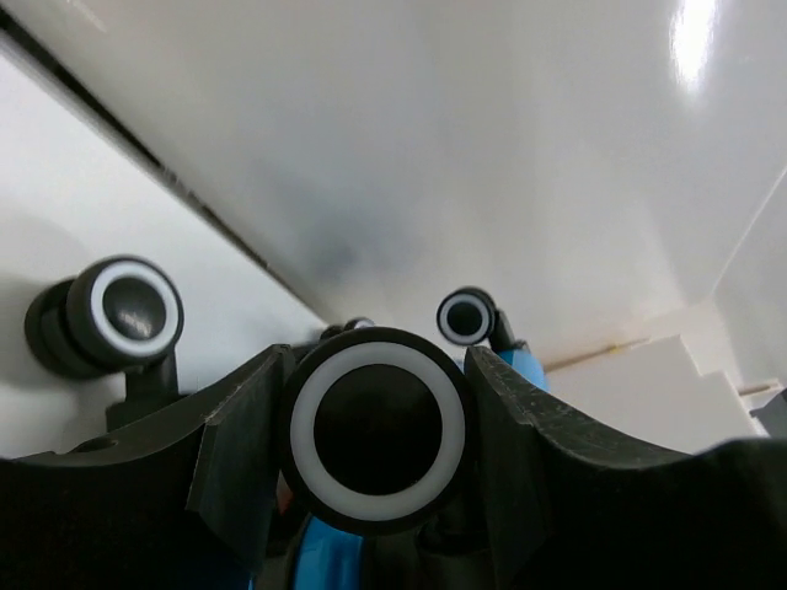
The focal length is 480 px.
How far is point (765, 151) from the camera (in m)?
0.490
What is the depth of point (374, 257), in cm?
52.2
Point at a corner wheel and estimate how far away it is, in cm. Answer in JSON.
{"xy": [378, 427], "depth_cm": 12.0}
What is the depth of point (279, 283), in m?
0.524
